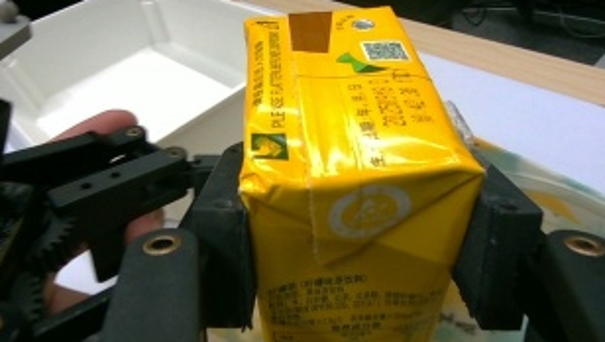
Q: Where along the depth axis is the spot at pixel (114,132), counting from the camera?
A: approximately 6.2 in
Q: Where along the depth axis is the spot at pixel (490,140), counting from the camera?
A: approximately 13.1 in
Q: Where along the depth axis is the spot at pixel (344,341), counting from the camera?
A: approximately 3.9 in
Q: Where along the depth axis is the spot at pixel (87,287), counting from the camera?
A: approximately 11.3 in
